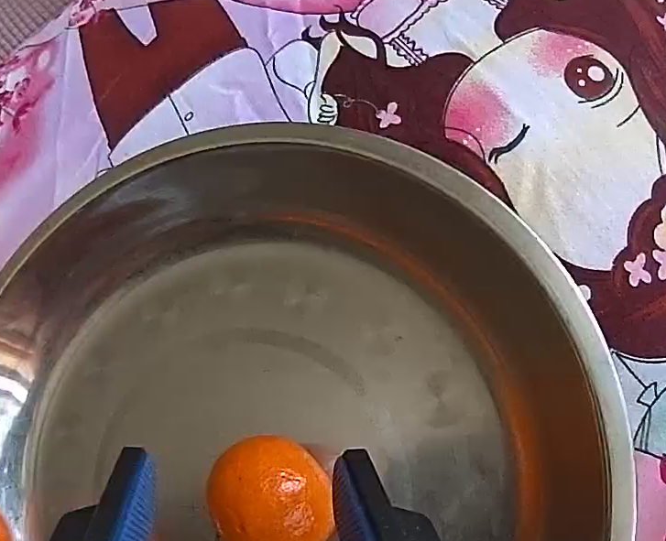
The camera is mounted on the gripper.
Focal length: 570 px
### From the camera, how far is the spot at (610,242) (inches)?
6.3 inches.

### Is the spot at (322,340) out past 9.3 inches from the camera? Write 1 for yes and 0 for no.
0

### Is it the case that the spot at (533,297) is closer to the camera than the spot at (181,211)? Write 1 for yes and 0 for no.
1

